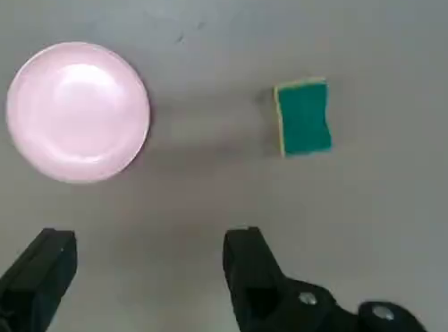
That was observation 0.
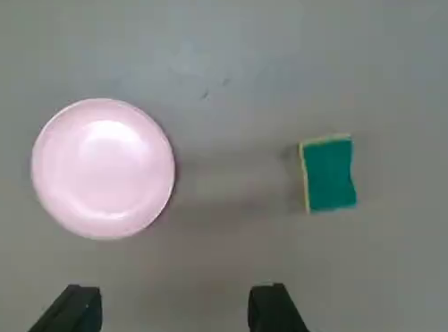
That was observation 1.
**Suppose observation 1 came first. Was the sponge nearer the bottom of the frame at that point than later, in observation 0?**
Yes.

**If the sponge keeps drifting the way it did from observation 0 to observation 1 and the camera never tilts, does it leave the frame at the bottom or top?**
Bottom.

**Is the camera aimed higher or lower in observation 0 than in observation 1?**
Lower.

